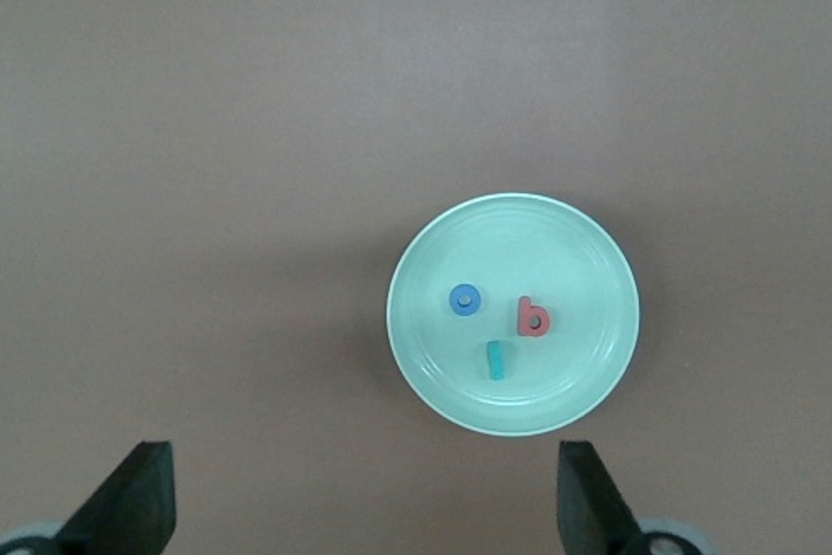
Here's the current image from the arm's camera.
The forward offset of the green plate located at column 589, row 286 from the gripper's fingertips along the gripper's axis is 35.5 centimeters.
